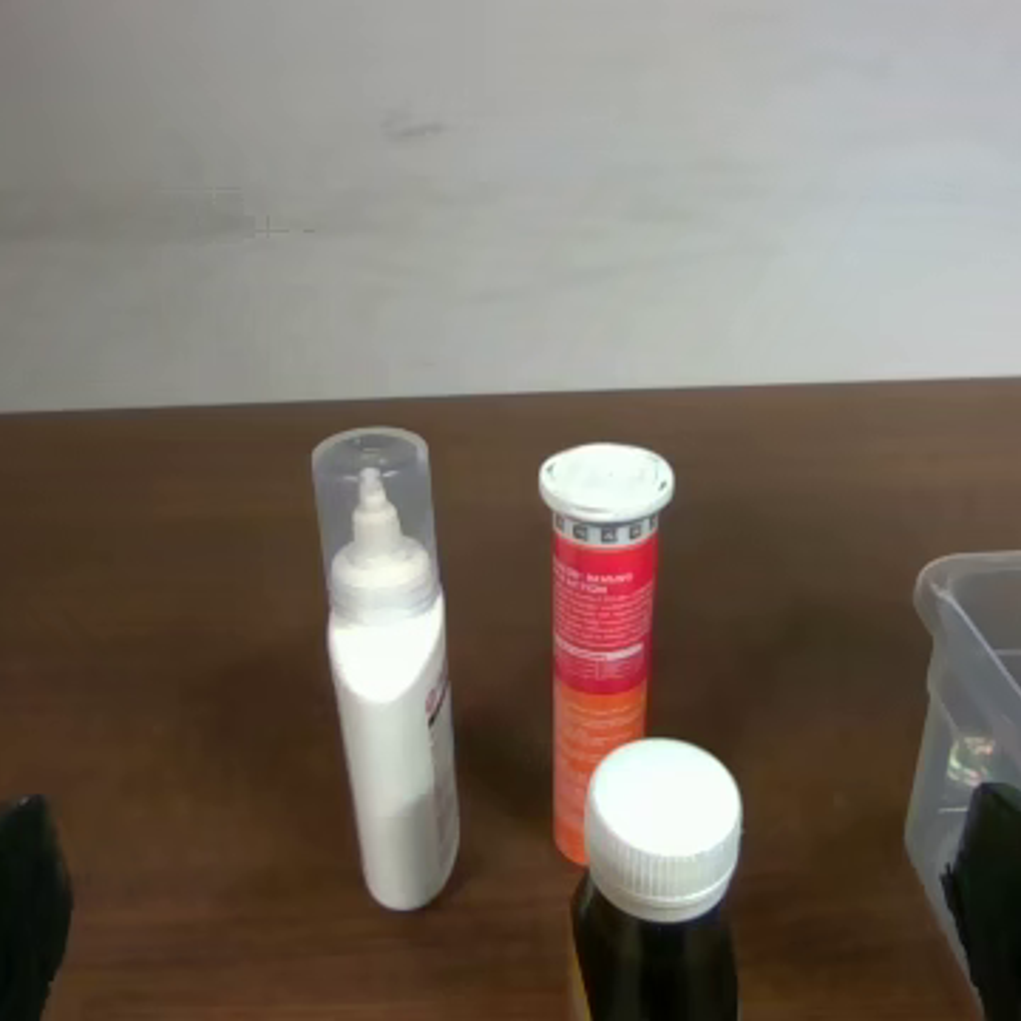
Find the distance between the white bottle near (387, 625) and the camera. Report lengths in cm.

24.3

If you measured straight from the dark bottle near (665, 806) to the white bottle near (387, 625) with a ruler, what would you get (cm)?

9.6

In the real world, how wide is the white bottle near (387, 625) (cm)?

2.8

